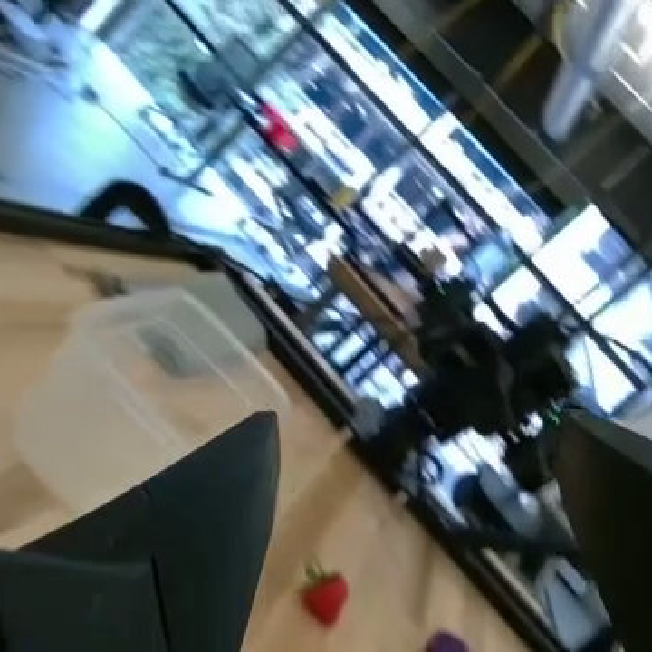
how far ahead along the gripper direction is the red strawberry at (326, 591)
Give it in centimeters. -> 24.4
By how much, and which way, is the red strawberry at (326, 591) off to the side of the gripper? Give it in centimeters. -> left by 3.5
